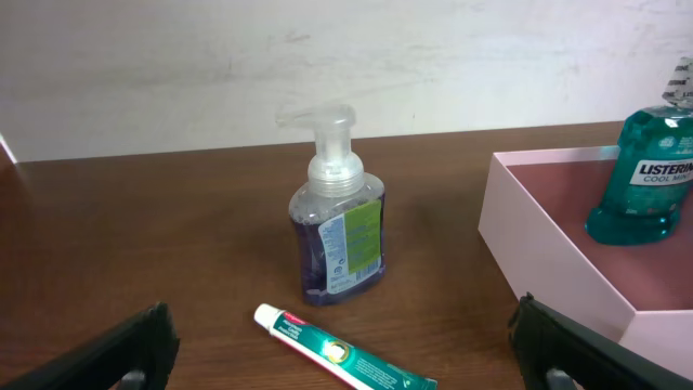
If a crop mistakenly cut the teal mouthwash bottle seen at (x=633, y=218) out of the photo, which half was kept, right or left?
Left.

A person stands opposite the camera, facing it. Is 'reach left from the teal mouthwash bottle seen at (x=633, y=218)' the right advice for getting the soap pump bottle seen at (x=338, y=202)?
No.

